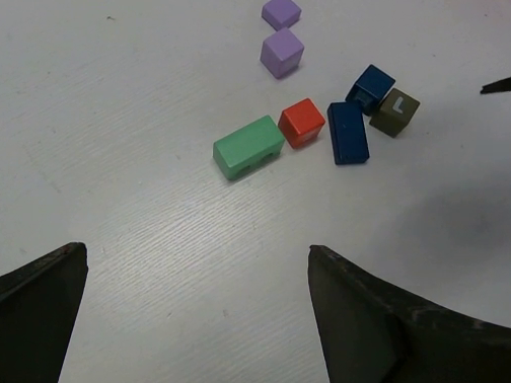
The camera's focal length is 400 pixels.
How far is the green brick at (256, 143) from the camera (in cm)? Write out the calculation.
Physical span ≈ 6.3 cm
Edges: (218, 164), (280, 131)
Apparent span = √((280 - 218)² + (164 - 131)²) = 70 px
Distance from the camera = focal length × physical span / apparent span = 400 × 6.3 / 70 = 36.0 cm
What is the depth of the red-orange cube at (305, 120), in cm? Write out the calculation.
Physical span ≈ 3.7 cm
Edges: (284, 134), (319, 112)
Apparent span = √((319 - 284)² + (134 - 112)²) = 41 px
Distance from the camera = focal length × physical span / apparent span = 400 × 3.7 / 41 = 36.1 cm
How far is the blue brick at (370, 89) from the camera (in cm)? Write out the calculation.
Physical span ≈ 2.8 cm
Edges: (357, 81), (382, 98)
Apparent span = √((382 - 357)² + (98 - 81)²) = 30 px
Distance from the camera = focal length × physical span / apparent span = 400 × 2.8 / 30 = 37.3 cm
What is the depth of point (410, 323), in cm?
7.6
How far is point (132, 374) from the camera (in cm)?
33.3
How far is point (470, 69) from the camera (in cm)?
41.1
